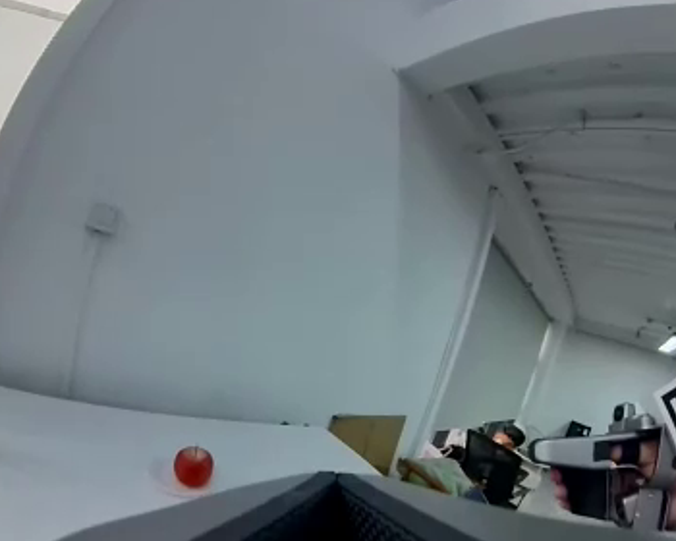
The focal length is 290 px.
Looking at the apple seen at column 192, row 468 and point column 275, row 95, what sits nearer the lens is the apple seen at column 192, row 468.
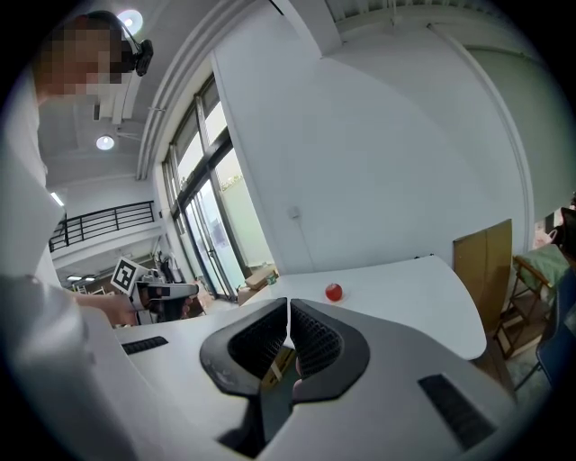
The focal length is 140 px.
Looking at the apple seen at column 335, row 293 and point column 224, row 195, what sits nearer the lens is the apple seen at column 335, row 293.
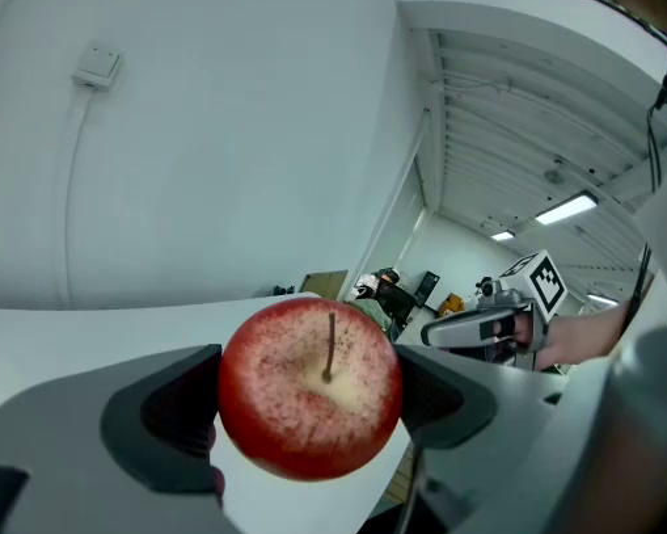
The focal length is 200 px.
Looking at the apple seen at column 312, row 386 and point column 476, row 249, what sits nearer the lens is the apple seen at column 312, row 386.
